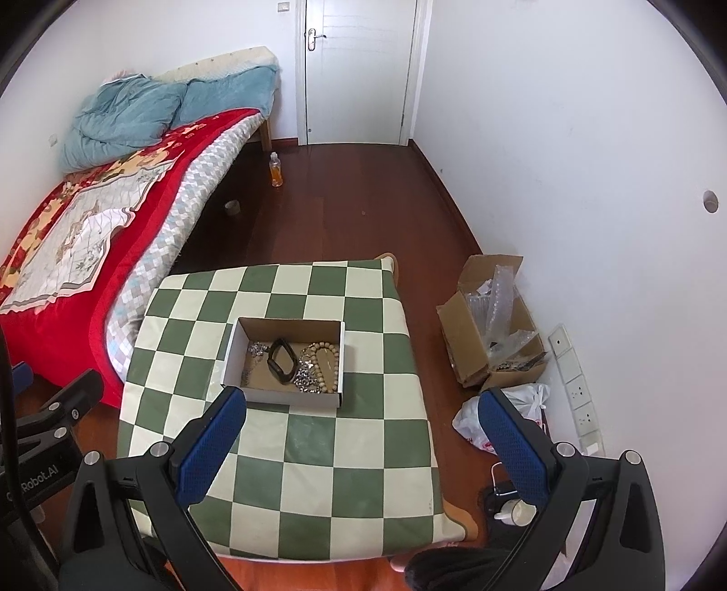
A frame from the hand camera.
depth of the spot at pixel (x=417, y=329)
1.07 m
how far behind the spot at pixel (x=397, y=217), depth-wise, is the spot at pixel (x=378, y=95)?
0.27 m
Can you tell how far the spot at pixel (x=419, y=168) is from the camera?
1.89 m
Which sits further from the lens, the spot at pixel (x=424, y=494) or the spot at pixel (x=330, y=200)?
The spot at pixel (x=330, y=200)
What distance is there between the spot at pixel (x=378, y=95) and the spot at pixel (x=330, y=200)?
1.12 m
